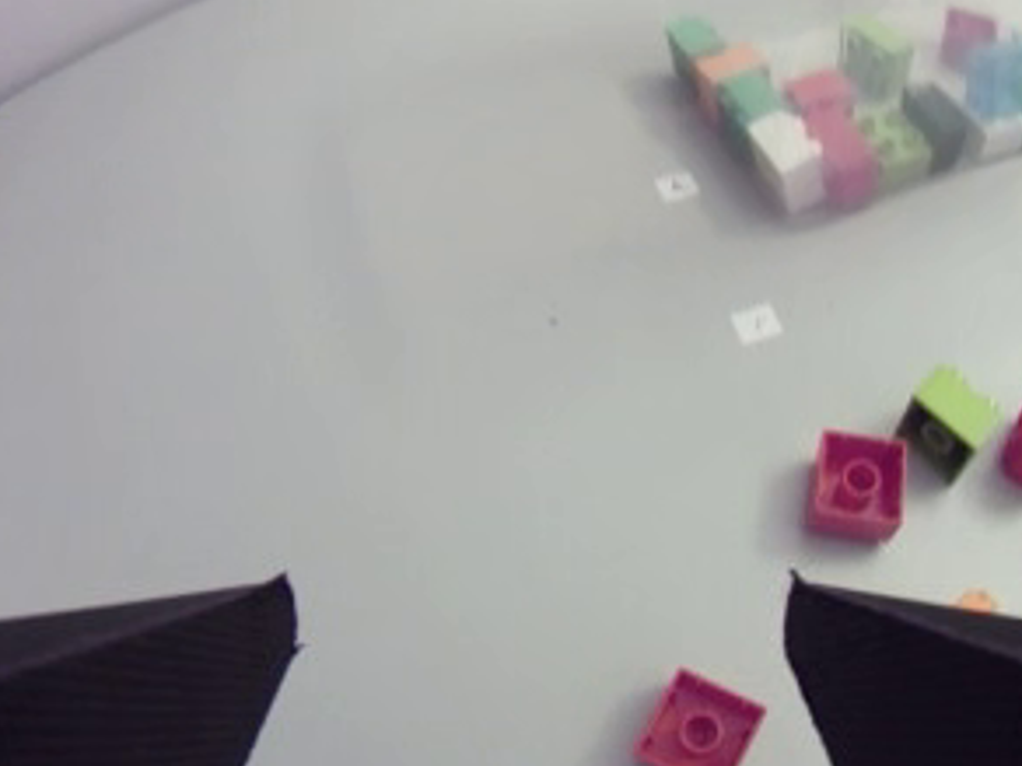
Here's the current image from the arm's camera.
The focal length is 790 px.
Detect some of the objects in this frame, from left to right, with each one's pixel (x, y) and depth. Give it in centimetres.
1. lime green toy block: [691, 40], 35.1 cm
2. pink toy block: [824, 92], 26.9 cm
3. pink toy block: [848, 159], 30.6 cm
4. pink toy block: [855, 487], 26.9 cm
5. lime green toy block: [876, 57], 25.3 cm
6. lime green toy block: [901, 152], 31.0 cm
7. lime green toy block: [943, 421], 25.1 cm
8. pink toy block: [964, 29], 24.7 cm

